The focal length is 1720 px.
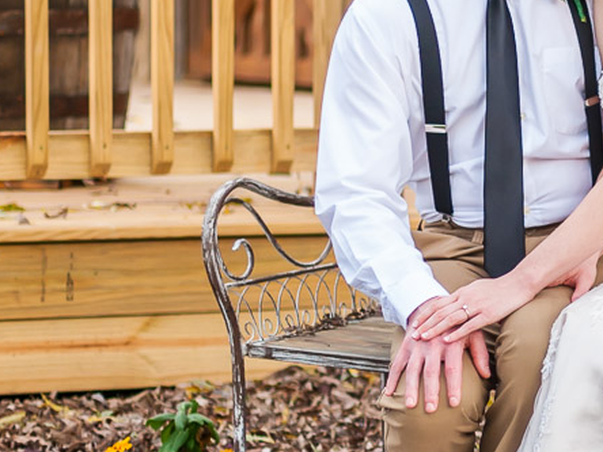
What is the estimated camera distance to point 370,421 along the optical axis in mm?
4338

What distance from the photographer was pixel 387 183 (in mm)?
3075

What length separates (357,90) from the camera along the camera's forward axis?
3.09 m

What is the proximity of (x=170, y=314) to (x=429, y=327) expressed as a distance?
5.71 ft

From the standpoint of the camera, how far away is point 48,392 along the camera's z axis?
4.48 meters

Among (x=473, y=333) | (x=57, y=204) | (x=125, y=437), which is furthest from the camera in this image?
(x=57, y=204)

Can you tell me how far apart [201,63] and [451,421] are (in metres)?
6.52

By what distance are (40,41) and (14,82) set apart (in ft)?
2.64

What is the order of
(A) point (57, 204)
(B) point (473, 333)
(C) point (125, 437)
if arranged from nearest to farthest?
(B) point (473, 333) < (C) point (125, 437) < (A) point (57, 204)

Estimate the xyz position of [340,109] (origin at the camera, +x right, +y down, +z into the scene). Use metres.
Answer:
(0.07, -0.21, 3.10)

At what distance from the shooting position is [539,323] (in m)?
2.87

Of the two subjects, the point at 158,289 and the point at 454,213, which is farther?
the point at 158,289

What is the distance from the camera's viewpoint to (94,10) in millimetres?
4463

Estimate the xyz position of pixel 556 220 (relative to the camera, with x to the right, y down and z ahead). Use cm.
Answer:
(47, -1, 314)

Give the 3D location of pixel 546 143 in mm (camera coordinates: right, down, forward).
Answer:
(444, -151, 3107)

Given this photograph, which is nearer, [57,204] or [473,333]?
[473,333]

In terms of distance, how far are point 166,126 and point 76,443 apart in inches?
34.9

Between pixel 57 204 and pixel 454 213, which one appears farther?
pixel 57 204

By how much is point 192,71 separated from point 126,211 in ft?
15.6

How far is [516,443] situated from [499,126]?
57cm

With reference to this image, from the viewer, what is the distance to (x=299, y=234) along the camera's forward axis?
177 inches

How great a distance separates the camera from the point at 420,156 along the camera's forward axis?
3.22 meters

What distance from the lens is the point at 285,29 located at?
4.52 metres
